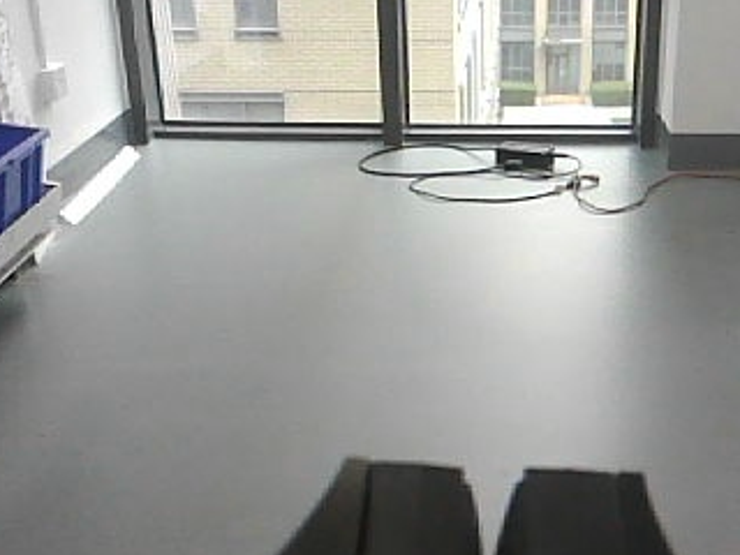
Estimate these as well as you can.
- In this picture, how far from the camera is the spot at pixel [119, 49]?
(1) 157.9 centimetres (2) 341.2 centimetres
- 2
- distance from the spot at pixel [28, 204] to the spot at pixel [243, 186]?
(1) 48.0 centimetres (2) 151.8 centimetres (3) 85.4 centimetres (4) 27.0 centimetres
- 3
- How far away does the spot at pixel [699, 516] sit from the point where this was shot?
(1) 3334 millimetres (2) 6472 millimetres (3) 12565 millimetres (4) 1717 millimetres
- 4
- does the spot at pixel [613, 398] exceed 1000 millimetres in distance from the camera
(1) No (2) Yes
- 2
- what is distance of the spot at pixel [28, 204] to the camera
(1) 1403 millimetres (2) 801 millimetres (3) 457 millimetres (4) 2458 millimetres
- 4
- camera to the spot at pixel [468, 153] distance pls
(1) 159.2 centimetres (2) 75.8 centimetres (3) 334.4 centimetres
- 3
